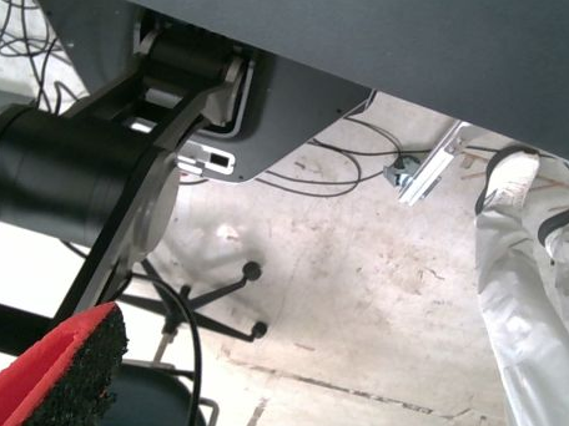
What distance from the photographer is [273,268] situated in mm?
1907

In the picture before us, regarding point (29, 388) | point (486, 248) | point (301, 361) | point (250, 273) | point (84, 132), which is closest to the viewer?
point (29, 388)

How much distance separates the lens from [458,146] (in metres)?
1.16

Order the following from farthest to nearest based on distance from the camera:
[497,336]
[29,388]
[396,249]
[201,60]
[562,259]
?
[396,249]
[562,259]
[497,336]
[201,60]
[29,388]

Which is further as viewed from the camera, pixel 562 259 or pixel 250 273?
pixel 250 273

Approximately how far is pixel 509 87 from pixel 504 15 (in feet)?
0.09

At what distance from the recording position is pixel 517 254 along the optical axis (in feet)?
3.81

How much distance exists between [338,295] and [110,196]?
157.7cm

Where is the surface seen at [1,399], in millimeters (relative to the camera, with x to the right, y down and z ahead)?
(-39, 26, 70)

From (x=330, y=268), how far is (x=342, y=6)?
1707mm

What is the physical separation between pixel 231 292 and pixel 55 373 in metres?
1.86

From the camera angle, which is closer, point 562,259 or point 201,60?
point 201,60

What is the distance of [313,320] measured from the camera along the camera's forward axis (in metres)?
2.12

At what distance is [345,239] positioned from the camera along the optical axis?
5.614ft

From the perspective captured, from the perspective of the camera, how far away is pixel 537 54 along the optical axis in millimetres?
165

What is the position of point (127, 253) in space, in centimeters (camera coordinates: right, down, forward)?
(-15.0, 3.9, 47.5)

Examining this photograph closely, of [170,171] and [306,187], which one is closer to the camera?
[170,171]

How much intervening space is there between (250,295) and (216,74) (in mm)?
1384

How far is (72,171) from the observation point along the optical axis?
1.521 feet

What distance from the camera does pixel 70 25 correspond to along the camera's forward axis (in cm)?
88.2

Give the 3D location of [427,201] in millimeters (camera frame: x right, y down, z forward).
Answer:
(454, -38, 1503)

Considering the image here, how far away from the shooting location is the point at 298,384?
258.5cm

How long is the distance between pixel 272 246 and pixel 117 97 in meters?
1.18
